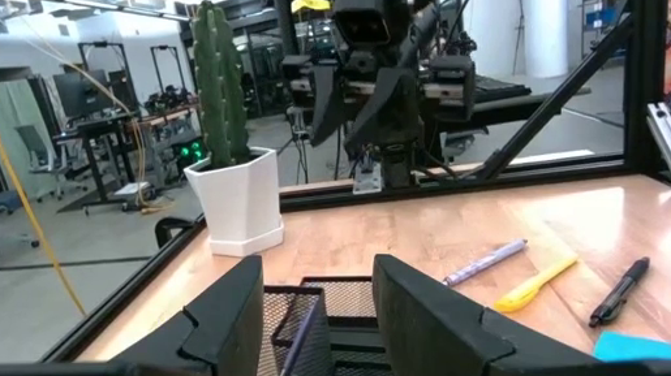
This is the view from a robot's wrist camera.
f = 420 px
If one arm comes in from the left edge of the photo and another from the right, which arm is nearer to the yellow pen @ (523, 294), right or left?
right

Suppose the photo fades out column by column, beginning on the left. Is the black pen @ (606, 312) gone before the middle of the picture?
no

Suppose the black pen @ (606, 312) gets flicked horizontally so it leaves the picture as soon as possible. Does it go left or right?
right

